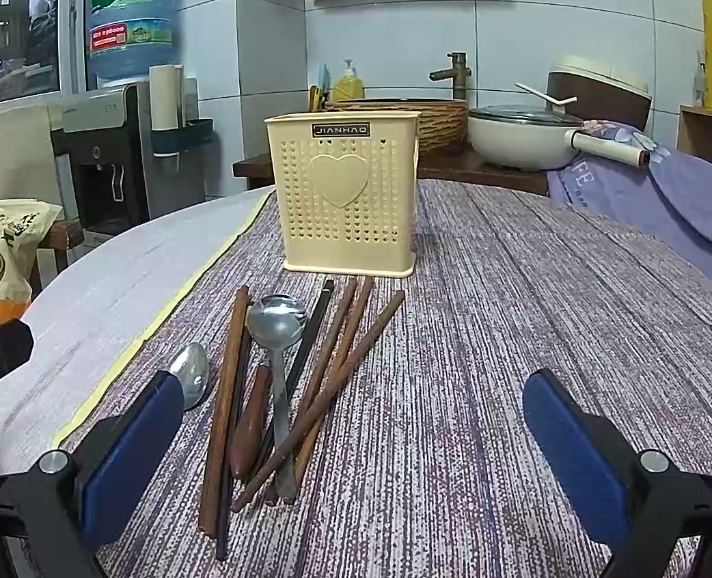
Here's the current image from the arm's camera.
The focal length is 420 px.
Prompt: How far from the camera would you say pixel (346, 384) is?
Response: Roughly 0.269 metres.

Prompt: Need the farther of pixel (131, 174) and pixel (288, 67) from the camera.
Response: Pixel (288, 67).

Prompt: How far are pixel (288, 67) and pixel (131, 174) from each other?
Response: Roughly 0.624 metres.

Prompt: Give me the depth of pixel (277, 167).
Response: Roughly 0.382 metres.

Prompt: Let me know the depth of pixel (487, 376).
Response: Roughly 0.267 metres.

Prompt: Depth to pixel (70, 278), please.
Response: Roughly 0.423 metres.

